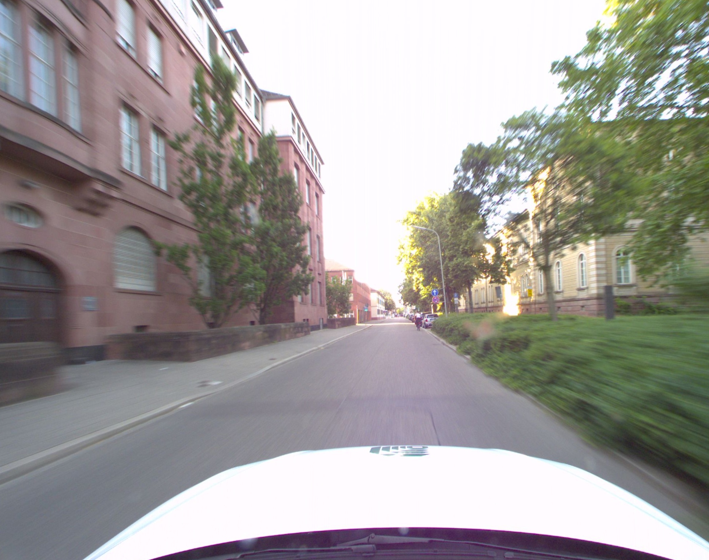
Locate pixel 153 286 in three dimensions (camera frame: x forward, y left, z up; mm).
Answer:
(15738, 8113, -348)

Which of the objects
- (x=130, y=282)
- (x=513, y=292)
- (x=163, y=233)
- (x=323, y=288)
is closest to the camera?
(x=130, y=282)

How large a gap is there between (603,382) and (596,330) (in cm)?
225

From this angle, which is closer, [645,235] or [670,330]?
[670,330]

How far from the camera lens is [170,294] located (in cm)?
1630

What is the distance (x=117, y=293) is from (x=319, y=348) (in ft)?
27.6

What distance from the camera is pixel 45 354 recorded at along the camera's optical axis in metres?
7.55

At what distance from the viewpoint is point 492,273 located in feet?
105

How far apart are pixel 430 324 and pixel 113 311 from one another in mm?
26365

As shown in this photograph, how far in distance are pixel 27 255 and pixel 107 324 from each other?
299 centimetres

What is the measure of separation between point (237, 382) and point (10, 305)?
6408 millimetres

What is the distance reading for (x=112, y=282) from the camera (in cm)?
1335

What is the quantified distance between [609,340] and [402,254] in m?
51.5

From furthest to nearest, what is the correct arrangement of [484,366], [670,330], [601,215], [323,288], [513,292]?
[513,292], [323,288], [601,215], [484,366], [670,330]

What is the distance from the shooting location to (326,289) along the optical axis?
38.3 metres

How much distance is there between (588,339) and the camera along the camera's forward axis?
4934 millimetres

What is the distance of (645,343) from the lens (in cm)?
428

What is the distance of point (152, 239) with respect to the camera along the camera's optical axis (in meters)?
15.6

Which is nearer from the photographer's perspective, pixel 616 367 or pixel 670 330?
pixel 616 367

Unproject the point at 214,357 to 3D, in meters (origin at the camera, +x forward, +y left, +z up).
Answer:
(13.55, 5.02, -2.85)

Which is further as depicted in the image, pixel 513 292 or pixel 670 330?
pixel 513 292

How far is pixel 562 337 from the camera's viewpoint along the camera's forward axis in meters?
6.23

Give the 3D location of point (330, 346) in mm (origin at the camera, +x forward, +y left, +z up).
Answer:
(19337, 1156, -3599)
